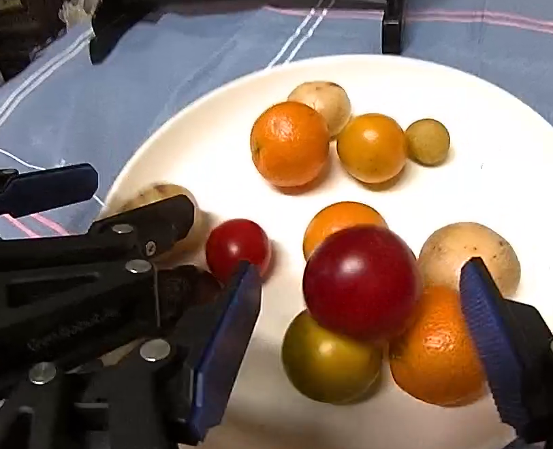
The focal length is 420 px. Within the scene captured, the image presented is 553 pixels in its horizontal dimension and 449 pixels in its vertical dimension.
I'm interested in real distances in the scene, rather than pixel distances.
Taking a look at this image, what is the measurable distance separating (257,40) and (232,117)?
147 mm

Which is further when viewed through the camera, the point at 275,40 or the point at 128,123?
the point at 275,40

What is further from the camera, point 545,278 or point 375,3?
point 375,3

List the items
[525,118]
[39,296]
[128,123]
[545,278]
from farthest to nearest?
1. [128,123]
2. [525,118]
3. [545,278]
4. [39,296]

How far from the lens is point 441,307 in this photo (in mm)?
135

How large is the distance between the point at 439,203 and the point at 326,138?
0.229ft

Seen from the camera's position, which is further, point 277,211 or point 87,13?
point 87,13

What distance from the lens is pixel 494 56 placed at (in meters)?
0.276

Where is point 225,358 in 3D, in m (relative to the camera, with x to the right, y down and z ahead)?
(-0.013, 0.031, 0.093)

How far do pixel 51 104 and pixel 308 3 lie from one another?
30.1cm

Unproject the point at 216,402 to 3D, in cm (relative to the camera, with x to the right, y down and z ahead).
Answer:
(-1.4, 3.8, 8.4)

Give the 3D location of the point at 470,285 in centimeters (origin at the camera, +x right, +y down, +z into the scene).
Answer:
(5.2, 1.8, 10.5)

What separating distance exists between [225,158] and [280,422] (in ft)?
0.531

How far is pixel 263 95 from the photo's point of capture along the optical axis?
0.886 feet

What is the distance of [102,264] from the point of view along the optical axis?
0.350 feet

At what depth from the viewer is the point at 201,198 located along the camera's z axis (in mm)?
250

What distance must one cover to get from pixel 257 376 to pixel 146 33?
16.06 inches

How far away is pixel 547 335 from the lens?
0.249 feet

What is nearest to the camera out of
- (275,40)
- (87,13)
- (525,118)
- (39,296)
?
(39,296)

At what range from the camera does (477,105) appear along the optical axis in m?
0.219

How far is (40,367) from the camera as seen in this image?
7.6 cm

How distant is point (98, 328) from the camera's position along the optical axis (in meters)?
0.100

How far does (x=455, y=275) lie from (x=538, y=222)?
0.065 m
